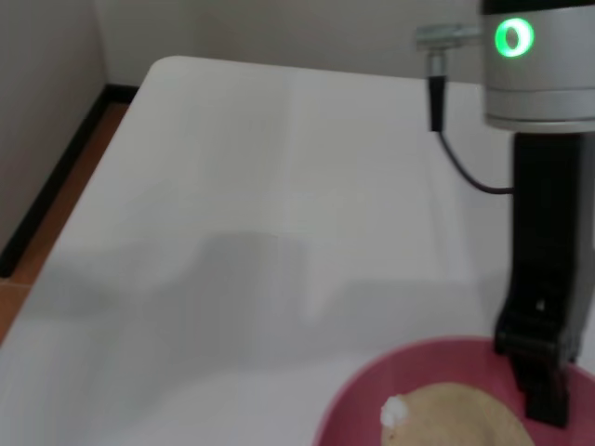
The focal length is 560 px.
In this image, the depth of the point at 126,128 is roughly 54.3 cm.
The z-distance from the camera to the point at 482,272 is 44.2 cm.
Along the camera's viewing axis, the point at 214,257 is 43.8 cm out.
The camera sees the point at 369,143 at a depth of 55.0 cm.
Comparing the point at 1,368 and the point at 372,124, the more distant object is the point at 372,124.
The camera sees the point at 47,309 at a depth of 39.9 cm.
